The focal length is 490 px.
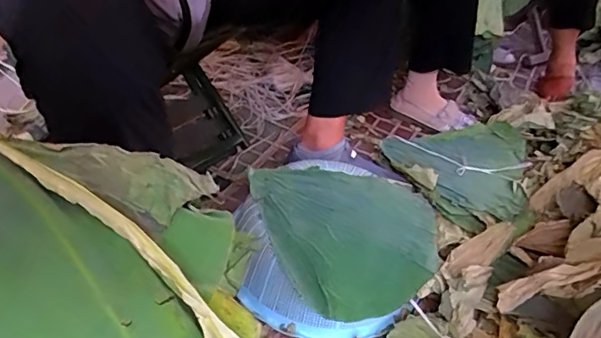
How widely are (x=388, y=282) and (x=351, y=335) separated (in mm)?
111

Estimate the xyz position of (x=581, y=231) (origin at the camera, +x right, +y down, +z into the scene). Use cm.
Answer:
(47.2, 10.6, 83.1)

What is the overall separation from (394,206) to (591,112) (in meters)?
0.607

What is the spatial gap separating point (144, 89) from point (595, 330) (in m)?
0.615

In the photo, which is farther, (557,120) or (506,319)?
(557,120)

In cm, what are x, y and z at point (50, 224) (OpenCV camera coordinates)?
(-13.9, 3.1, 27.5)

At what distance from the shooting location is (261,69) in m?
1.422

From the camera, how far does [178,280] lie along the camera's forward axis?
0.271 metres

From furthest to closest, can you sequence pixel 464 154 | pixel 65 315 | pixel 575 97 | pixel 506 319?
pixel 575 97 > pixel 464 154 > pixel 506 319 > pixel 65 315

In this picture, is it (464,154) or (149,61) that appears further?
(464,154)

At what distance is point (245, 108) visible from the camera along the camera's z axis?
4.252 feet

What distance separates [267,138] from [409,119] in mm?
381

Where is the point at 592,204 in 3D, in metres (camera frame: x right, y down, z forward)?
(0.507, 0.063, 0.858)

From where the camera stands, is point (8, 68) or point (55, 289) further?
point (8, 68)

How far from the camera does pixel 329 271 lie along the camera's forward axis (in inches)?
28.41

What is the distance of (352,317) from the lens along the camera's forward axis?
27.28 inches

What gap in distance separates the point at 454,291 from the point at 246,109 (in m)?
0.737

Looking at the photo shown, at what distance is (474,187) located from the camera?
3.391ft

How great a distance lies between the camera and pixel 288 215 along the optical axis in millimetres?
800

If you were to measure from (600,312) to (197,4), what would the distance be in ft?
2.296

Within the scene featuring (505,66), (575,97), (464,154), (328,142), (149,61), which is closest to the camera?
(149,61)

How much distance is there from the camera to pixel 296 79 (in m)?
1.413

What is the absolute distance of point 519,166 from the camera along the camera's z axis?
107.8 cm
